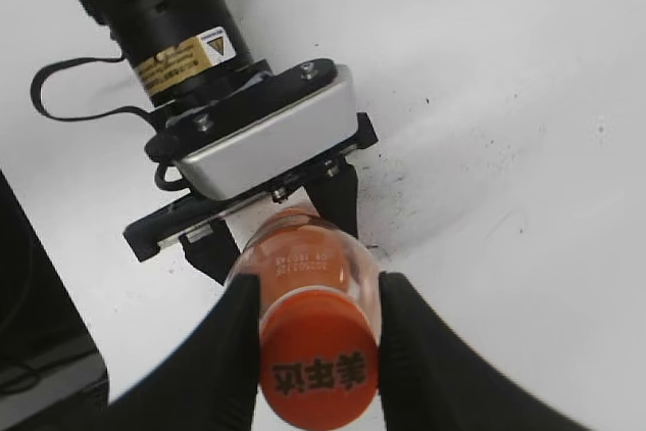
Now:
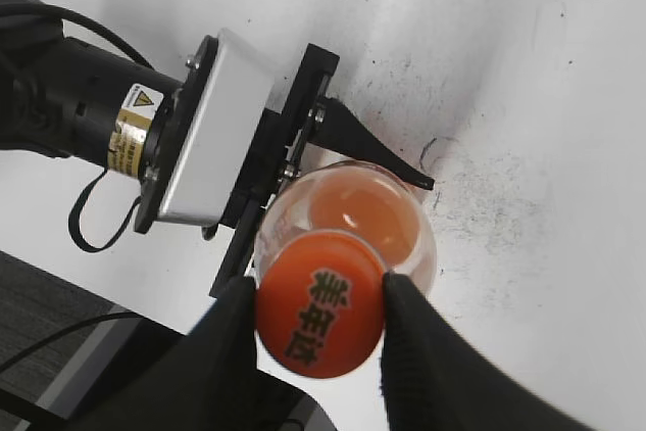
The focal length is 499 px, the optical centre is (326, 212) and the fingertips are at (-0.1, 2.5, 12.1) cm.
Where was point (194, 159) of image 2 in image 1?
[252, 142]
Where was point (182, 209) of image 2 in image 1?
[206, 171]
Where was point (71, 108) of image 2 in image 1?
[153, 1]
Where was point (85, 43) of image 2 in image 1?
out of view
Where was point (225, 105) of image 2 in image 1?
[307, 124]
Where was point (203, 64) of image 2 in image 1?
[315, 81]
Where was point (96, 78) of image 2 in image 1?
out of view
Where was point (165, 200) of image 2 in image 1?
[200, 153]
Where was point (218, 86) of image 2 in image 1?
[315, 107]
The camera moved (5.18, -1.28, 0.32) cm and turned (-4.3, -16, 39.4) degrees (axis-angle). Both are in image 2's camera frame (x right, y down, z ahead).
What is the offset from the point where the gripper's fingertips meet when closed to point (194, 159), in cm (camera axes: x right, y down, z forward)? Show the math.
In image 1: (252, 142)
Lens distortion: small
Corrected for the turn = (252, 142) rotated by (4.3, 16, -39.4) degrees = (341, 124)
Shift in x = 341 − 194 = 147 px
Pixels from centre = 341 − 326 = 15 px
Depth = (focal length × move right − pixels from centre × move ahead) ÷ shift = (499 × 5.18 − 15 × 0.32) ÷ 147 = (2584.82 − 4.8) ÷ 147 = 2580.02 ÷ 147 = 17.6 cm
Right of the camera = (x − centre x) × depth ÷ focal length = (194 − 326) × 17.6 ÷ 499 = -4.7 cm
Down from the camera = (y − centre y) × depth ÷ focal length = (159 − 212) × 17.6 ÷ 499 = -1.9 cm
From the fingertips = (right, down, depth) − fingertips = (-4.7, -1.9, 17.6) − (-0.1, 2.5, 12.1) = (-4.6, -4.4, 5.5) cm
Is that point where the fingertips would close? no
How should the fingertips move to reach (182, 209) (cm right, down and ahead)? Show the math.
In image 1: (206, 171)
Lens distortion: small
Corrected for the turn = (206, 171) rotated by (4.3, 16, -39.4) degrees = (326, 175)
Shift in x = 326 − 182 = 144 px
Pixels from centre = 326 − 326 = 0 px
Depth = (focal length × move right − pixels from centre × move ahead) ÷ shift = (499 × 5.18 − 0 × 0.32) ÷ 144 = (2584.82 − 0) ÷ 144 = 2584.82 ÷ 144 = 18.0 cm
Right of the camera = (x − centre x) × depth ÷ focal length = (182 − 326) × 18.0 ÷ 499 = -5.2 cm
Down from the camera = (y − centre y) × depth ÷ focal length = (209 − 212) × 18.0 ÷ 499 = -0.1 cm
From the fingertips = (right, down, depth) − fingertips = (-5.2, -0.1, 18.0) − (-0.1, 2.5, 12.1) = (-5.1, -2.6, 5.9) cm
Is that point where the fingertips would close? no
